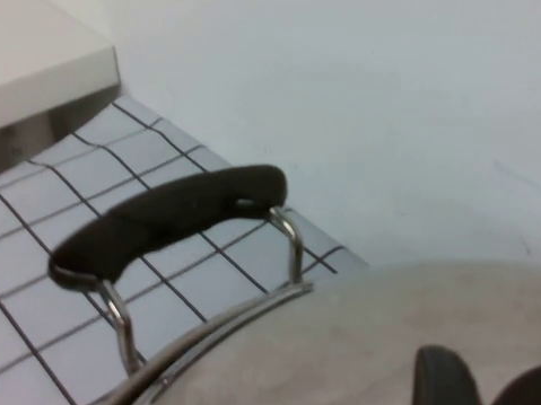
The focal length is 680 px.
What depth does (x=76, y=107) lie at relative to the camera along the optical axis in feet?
1.939

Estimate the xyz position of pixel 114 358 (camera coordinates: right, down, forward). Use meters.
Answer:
(-0.083, 0.083, 0.363)

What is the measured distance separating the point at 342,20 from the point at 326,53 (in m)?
0.025

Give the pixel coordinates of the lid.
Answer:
(326, 378)

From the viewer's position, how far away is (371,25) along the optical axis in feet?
1.086

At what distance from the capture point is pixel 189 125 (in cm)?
52.2

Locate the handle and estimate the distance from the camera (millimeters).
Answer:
(168, 222), 208 millimeters

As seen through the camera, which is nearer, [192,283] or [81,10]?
[192,283]

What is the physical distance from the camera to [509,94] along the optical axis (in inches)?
11.31

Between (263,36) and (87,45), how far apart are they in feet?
0.743

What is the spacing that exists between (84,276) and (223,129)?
0.297m

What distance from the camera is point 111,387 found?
13.75 inches

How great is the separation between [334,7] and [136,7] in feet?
0.694

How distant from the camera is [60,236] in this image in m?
0.443

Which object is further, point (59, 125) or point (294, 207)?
point (59, 125)

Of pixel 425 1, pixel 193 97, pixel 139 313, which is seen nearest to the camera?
pixel 425 1

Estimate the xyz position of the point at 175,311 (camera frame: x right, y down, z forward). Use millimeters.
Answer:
(-54, 62, 386)

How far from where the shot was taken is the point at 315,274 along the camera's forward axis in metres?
0.402

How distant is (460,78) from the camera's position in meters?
0.304
